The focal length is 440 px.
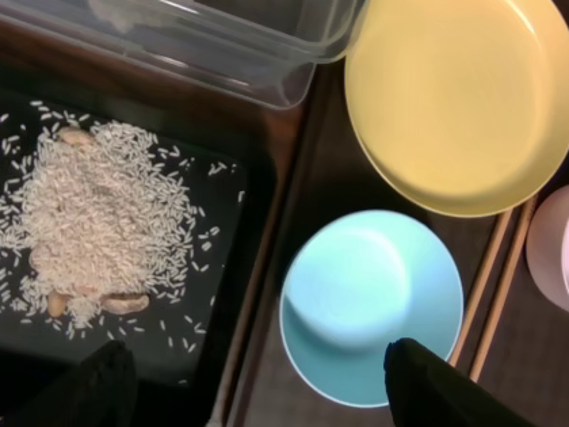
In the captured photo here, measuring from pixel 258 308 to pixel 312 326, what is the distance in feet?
0.134

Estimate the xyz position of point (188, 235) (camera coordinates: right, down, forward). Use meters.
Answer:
(-0.064, 0.014, 0.288)

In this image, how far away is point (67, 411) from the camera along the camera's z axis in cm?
6.5

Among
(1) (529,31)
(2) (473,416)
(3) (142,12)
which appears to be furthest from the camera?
(1) (529,31)

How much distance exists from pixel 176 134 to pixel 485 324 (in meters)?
0.268

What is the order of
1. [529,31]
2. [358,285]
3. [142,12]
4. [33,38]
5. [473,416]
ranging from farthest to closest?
[529,31], [358,285], [33,38], [142,12], [473,416]

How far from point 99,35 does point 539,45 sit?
31.7 centimetres

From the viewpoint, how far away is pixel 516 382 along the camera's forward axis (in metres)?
0.352

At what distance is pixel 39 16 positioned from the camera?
0.259 meters

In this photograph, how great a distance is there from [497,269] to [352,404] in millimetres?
161

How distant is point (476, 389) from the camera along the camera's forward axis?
0.071 metres

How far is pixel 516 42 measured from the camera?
1.115ft

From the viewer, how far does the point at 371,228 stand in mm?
303

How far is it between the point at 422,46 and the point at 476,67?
1.83 inches

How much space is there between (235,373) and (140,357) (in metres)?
0.064

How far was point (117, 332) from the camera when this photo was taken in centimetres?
27.8

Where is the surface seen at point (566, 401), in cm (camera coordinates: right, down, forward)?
(22.4, 15.0, 36.4)

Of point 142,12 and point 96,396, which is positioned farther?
point 142,12

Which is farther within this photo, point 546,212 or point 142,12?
point 546,212

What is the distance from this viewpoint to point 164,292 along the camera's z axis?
28.5 centimetres

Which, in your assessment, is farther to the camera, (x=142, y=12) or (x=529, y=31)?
(x=529, y=31)

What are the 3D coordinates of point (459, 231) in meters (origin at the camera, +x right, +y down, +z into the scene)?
(0.130, 0.013, 0.337)

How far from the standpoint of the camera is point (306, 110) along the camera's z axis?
1.002 ft
